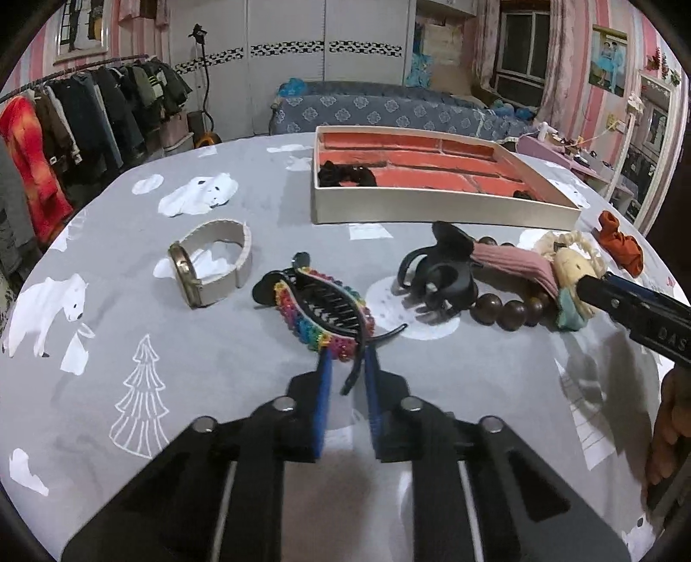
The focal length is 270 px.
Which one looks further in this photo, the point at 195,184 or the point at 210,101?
the point at 210,101

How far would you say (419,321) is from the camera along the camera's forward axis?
159 mm

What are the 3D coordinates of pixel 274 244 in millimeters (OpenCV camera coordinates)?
(-58, -32, 210)

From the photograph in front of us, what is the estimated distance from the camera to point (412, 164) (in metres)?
0.339

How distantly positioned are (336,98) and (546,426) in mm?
1536

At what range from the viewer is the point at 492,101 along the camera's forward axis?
2.266 m

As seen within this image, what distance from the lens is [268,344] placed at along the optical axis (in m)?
0.146

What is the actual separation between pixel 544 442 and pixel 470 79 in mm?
4059

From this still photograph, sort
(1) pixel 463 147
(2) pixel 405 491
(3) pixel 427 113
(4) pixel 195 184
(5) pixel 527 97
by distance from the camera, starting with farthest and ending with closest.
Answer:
(5) pixel 527 97
(3) pixel 427 113
(1) pixel 463 147
(4) pixel 195 184
(2) pixel 405 491

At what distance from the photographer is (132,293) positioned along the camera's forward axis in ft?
0.541

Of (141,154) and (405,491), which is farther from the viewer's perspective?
(141,154)

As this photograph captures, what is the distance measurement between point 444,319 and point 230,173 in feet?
1.042

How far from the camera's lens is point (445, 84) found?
102.62 inches

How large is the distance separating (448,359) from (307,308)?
8.4 centimetres

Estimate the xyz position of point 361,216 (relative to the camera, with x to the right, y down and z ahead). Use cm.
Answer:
(1.4, -5.9, 23.0)

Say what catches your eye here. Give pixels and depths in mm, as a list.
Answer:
- rainbow hair clip [324, 309]: 143 mm

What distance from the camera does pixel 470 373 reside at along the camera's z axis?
13.2 centimetres

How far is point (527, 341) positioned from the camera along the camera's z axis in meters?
0.145
